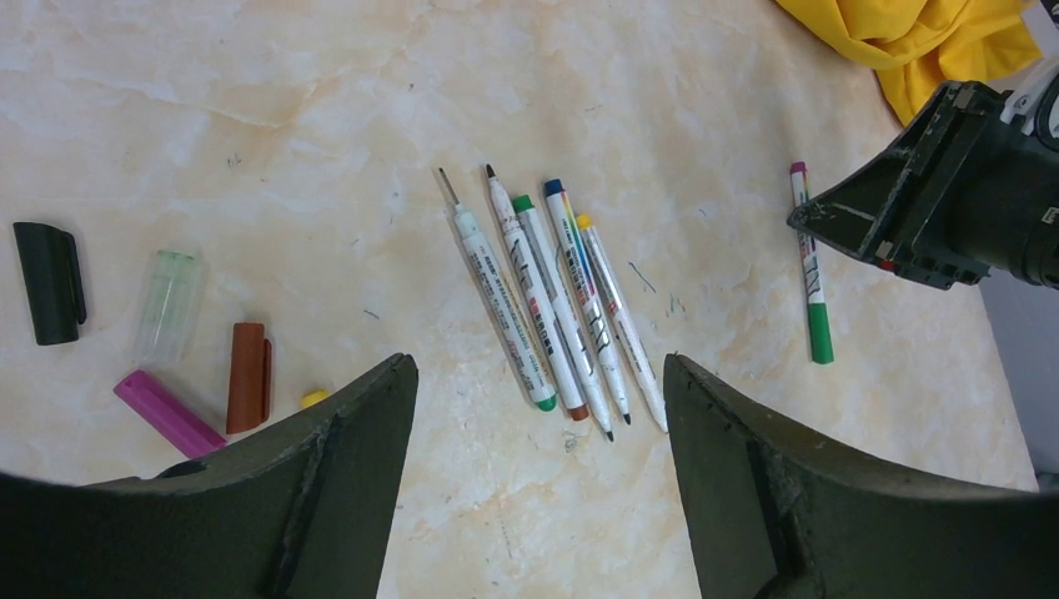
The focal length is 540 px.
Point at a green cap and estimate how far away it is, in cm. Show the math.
Location: (818, 308)
Edges: (817, 304), (823, 363)
Size in the image = √((823 - 817)² + (363 - 304)²) = 59 px
Actual size ≈ 4.1 cm
Distance from the camera = focal length × actual size / size in the image = 540 × 4.1 / 59 = 37.5 cm
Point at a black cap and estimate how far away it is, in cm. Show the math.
Location: (49, 267)
Edges: (42, 224), (65, 342)
Size in the image = √((65 - 42)² + (342 - 224)²) = 120 px
Actual size ≈ 4.1 cm
Distance from the camera = focal length × actual size / size in the image = 540 × 4.1 / 120 = 18.4 cm
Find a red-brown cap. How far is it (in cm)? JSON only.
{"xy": [251, 348], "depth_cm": 20.6}
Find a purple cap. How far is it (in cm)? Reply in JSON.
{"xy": [141, 392], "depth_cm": 18.7}
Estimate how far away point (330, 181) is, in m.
0.23
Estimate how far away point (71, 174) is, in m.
0.19
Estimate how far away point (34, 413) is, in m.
0.18
